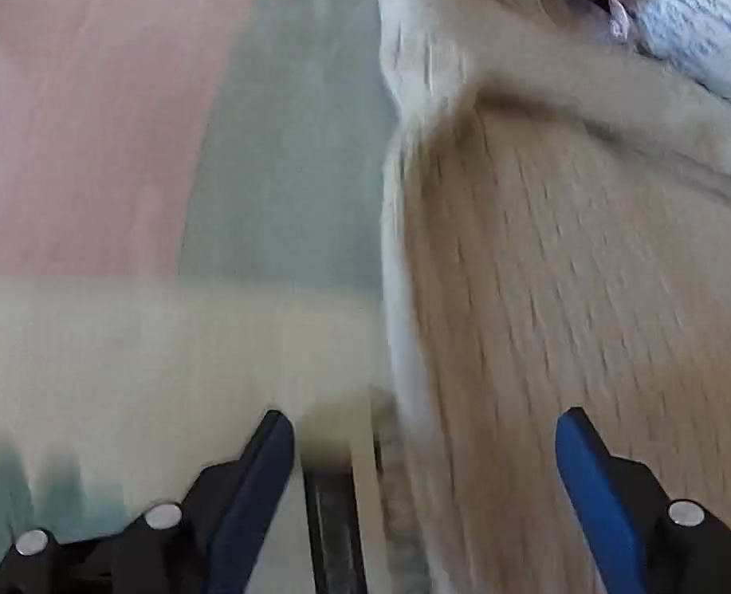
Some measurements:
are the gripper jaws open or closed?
open
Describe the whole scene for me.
A gripper with two blue-padded fingers is over a beige ribbed fabric lying on a patterned cloth in pink, grey-green and cream. A blurry dark strip with a tan end sits between the fingers, near the fabric's edge. Part of a white and blue-grey textured item shows in the top right corner.
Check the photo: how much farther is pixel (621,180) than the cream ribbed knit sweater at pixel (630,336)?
Approximately 6 cm
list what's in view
Two blue-padded gripper fingers, a beige ribbed fabric, a pink, green and cream patterned cloth, a dark strip with a tan end, and a bit of whitish-blue textured material.
